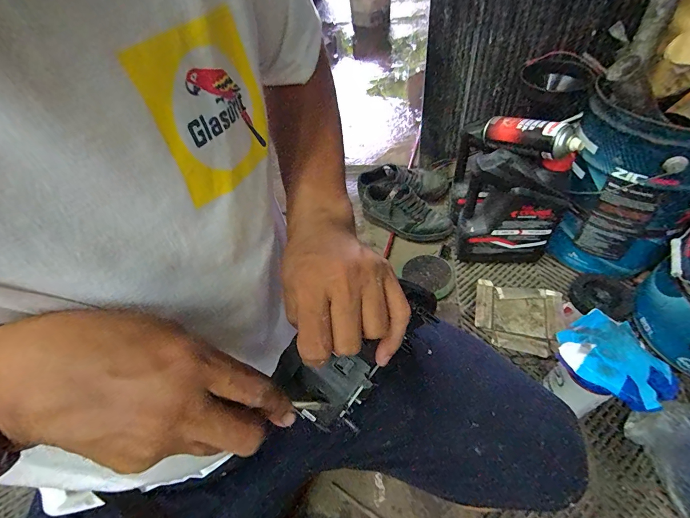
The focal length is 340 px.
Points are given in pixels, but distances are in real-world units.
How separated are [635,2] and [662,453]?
2.681ft

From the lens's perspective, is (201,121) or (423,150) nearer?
(201,121)

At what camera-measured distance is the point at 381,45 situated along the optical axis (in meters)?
2.10

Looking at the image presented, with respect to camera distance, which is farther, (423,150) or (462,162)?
(423,150)

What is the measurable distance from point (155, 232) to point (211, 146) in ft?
0.21

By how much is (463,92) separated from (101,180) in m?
0.97

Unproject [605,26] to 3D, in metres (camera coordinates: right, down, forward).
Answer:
(0.544, -0.485, 0.729)

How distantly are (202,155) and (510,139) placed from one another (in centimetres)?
66.7

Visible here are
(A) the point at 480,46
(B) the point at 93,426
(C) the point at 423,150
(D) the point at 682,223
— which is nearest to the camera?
(B) the point at 93,426

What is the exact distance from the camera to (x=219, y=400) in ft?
0.64

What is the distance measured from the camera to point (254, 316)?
12.04 inches

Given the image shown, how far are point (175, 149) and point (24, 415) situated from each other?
0.15 m

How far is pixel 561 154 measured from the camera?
0.64 meters

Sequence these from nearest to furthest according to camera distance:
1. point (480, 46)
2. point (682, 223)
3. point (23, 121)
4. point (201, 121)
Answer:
point (23, 121), point (201, 121), point (682, 223), point (480, 46)

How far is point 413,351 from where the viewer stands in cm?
38.5

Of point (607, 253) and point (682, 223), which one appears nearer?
point (682, 223)

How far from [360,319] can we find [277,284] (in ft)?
0.39

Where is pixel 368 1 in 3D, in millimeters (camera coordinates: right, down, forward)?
(135, -1495, 2046)

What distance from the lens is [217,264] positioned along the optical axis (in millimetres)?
264

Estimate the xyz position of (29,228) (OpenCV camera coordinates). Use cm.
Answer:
(-15.4, -1.5, 16.9)

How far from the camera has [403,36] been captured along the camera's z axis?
86.34 inches

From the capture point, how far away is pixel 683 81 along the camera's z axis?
61.6cm

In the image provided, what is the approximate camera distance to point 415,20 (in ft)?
7.09
